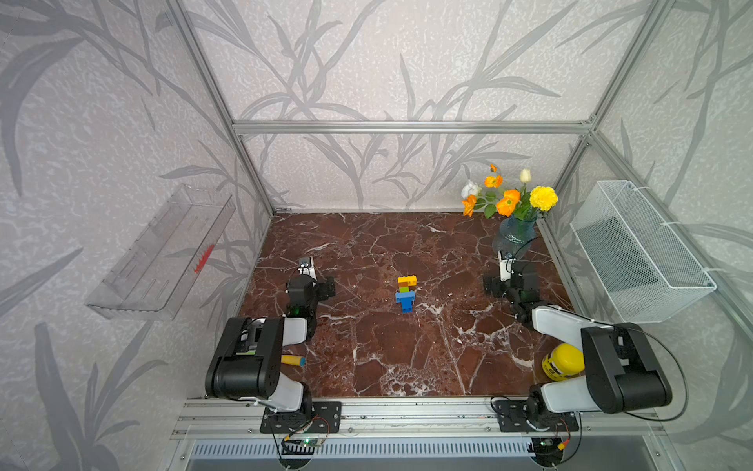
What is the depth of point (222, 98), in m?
0.880
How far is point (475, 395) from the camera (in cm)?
78.3
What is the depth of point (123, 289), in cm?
60.5
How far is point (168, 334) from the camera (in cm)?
72.9
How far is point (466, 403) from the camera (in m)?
0.784
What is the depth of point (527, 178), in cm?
94.5
